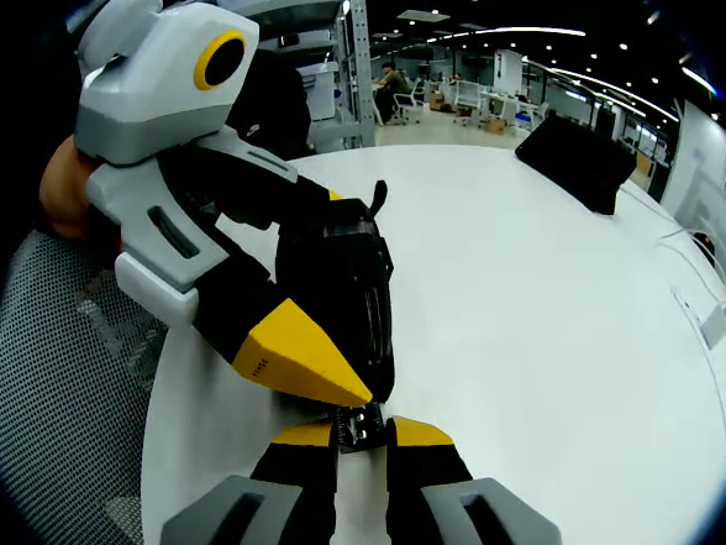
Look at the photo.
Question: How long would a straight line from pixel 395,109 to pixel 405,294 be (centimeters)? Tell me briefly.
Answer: My estimate is 463.4cm.

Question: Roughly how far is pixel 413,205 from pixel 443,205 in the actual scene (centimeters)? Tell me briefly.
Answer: Looks like 3.6cm.

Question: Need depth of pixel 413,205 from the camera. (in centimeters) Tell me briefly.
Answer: The camera is 28.9cm from pixel 413,205.

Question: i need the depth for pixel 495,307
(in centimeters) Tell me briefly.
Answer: About 17.4cm.

